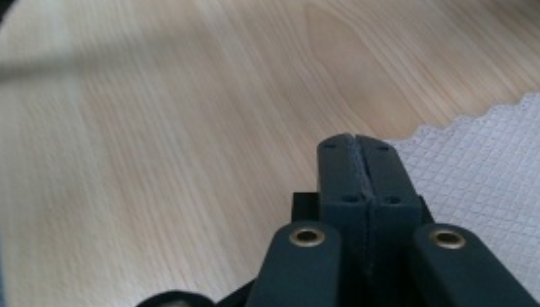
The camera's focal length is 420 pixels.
Prompt: Depth of point [138, 296] from the viewer? Give it in millimeters.
Response: Around 130 millimetres.

Prompt: Compare the depth of point [239, 238] and point [346, 45]; which is closer to the camera?
Response: Point [239, 238] is in front.

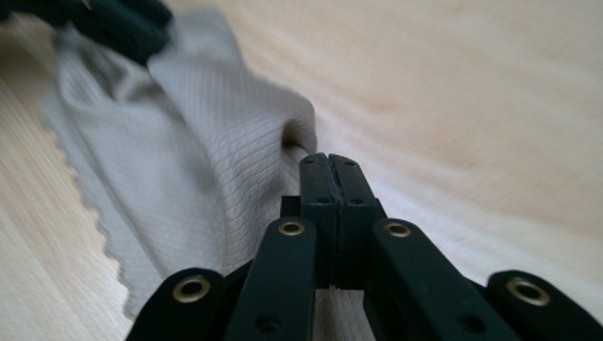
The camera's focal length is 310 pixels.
Prompt: Depth of point [451, 103] from the viewer? Give it in millimeters.
Response: Around 174 millimetres.

Prompt: Compare the depth of point [98, 50] and point [565, 205]; which is closer to the camera?
Response: Point [565, 205] is in front.

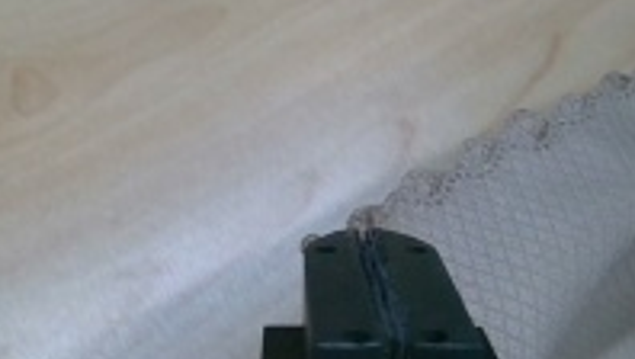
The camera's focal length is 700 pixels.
Prompt: Depth of point [367, 33] from the viewer? Give it in millimeters.
Response: Around 210 millimetres.

Prompt: Compare the depth of point [315, 181] and point [614, 11]; which is closer to the camera?
Response: Point [315, 181] is in front.

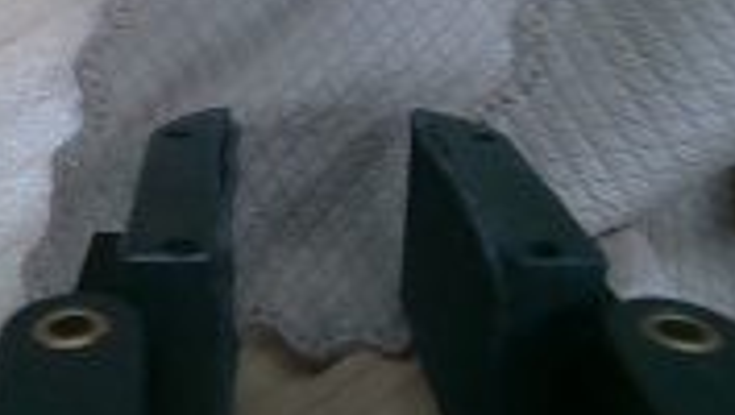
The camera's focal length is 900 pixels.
Prompt: Depth of point [463, 97] from the viewer? Give it in millimeters.
Response: Around 103 millimetres.

Prompt: Compare the depth of point [533, 342] and point [687, 22]; which is closer to the camera?
Response: Point [533, 342] is in front.

